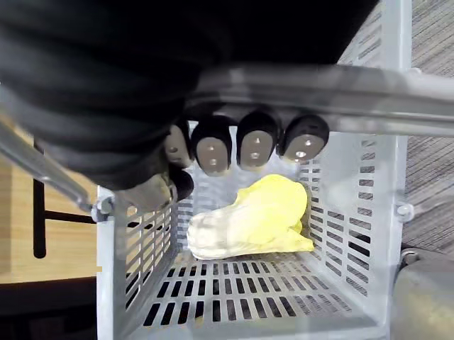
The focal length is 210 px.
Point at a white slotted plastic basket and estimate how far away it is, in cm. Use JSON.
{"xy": [328, 293], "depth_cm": 24.5}
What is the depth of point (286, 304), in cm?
22.8
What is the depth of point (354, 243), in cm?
23.5
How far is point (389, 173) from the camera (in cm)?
18.8
